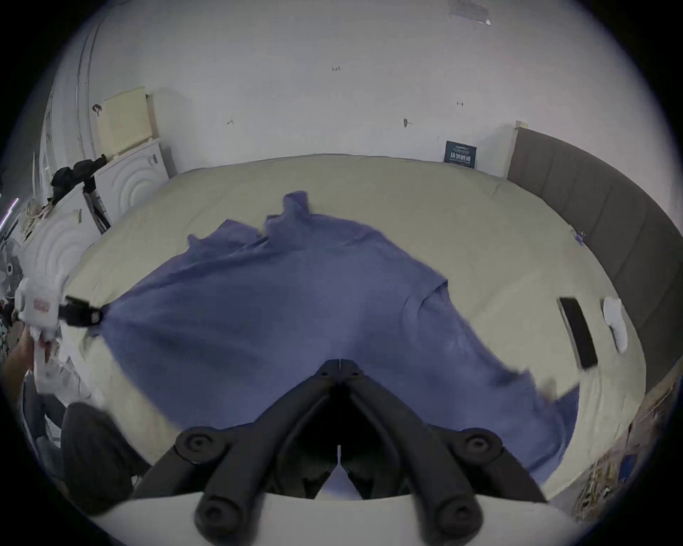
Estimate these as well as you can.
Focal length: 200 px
depth of pixel (331, 272):
27.9 cm.
depth to the shirt located at (294, 315):
23.2 cm.
farther from camera (pixel (188, 368) vs pixel (219, 221)):
Pixel (219, 221).
the shirt located at (294, 315) to pixel (261, 392) straight line:
9.7 cm.
range to pixel (289, 230):
32.7 cm.
measured depth of pixel (261, 392):
16.6 cm.
pixel (495, 353) camera distance:
18.4 cm.
camera-to-pixel (429, 207) distance:
42.8 cm.
